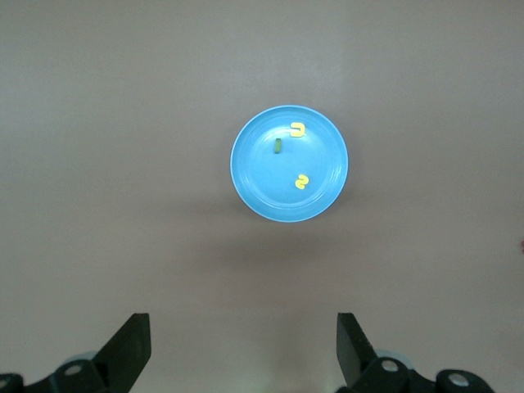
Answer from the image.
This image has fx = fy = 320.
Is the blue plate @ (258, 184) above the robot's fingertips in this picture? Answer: yes
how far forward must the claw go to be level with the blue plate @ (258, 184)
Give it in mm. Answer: 405
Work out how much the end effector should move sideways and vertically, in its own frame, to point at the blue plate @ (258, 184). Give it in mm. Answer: 1 to the left, 54 up
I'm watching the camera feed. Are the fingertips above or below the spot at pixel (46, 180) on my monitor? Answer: below
